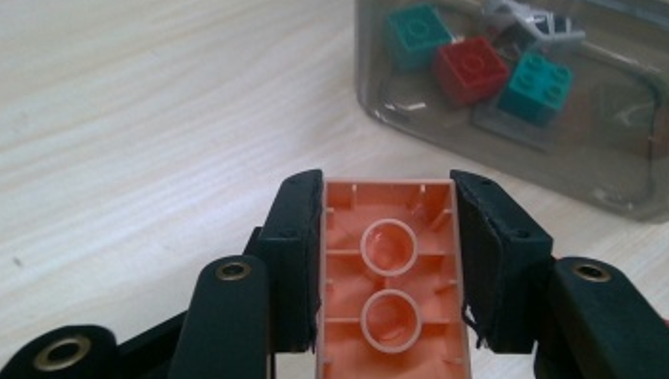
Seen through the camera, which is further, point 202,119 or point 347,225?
point 202,119

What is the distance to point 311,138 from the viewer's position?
0.24m

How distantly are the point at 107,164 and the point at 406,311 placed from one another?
0.665 feet

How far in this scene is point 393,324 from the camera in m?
0.09

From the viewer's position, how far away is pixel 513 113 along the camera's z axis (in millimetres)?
251

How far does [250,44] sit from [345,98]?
7.4 centimetres

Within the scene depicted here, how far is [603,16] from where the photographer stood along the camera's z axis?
11.6 centimetres

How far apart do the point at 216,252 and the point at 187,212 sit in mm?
28

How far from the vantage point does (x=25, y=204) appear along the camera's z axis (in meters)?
0.22

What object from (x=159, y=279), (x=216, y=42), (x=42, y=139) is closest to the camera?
(x=159, y=279)

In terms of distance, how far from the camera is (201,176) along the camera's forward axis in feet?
0.75

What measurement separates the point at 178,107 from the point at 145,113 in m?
0.02

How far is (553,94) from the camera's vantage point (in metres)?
0.24

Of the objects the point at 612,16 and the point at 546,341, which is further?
the point at 612,16

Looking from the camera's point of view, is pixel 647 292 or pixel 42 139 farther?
pixel 42 139

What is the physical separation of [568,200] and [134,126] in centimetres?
25.3

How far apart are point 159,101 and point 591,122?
0.875ft

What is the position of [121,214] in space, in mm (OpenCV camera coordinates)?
(-110, 13, 218)

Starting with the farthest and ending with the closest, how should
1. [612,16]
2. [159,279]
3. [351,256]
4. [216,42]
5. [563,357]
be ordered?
[216,42] > [159,279] > [612,16] > [351,256] > [563,357]

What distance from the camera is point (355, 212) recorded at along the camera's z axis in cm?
10.2

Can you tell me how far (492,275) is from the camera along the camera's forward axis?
0.08 metres

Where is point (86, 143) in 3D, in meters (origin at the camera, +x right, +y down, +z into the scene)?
(-0.138, -0.026, 0.234)

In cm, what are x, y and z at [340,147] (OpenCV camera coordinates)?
(0.4, -2.4, 24.0)
